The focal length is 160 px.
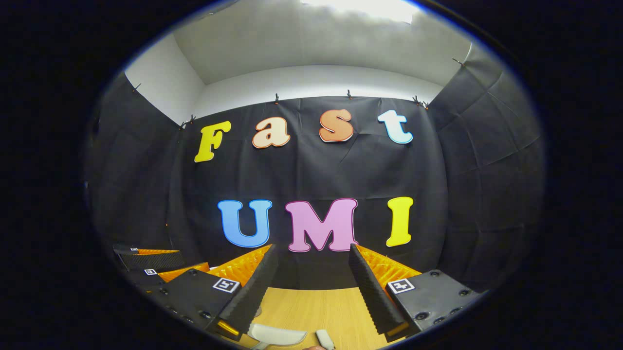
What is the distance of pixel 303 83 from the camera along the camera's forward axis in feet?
2.616

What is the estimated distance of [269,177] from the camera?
610 millimetres

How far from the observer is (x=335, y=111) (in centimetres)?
66.5

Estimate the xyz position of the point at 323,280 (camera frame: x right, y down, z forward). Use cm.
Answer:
(4.5, 46.1, 49.6)

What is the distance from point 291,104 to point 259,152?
12.65 inches

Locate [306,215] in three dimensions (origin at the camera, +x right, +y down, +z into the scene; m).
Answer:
(-0.021, 0.153, 0.556)

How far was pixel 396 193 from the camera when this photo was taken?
0.557 meters

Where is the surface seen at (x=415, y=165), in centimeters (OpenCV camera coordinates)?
(45.6, -6.7, 57.8)

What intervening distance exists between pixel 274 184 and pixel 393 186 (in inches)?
18.69

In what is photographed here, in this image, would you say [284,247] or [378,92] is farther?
[378,92]

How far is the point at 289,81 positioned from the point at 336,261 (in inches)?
44.99

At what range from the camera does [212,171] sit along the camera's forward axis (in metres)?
0.643

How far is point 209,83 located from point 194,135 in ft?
2.424

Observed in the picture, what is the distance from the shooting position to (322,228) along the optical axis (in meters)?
0.540

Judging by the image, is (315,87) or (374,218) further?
(315,87)

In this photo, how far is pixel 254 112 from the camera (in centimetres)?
71.0

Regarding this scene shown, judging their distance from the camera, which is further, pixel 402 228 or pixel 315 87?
pixel 315 87

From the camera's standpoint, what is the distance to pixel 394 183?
22.35 inches

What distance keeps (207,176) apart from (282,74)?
3.032ft

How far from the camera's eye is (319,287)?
1.608 ft

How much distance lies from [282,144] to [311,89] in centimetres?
46.7
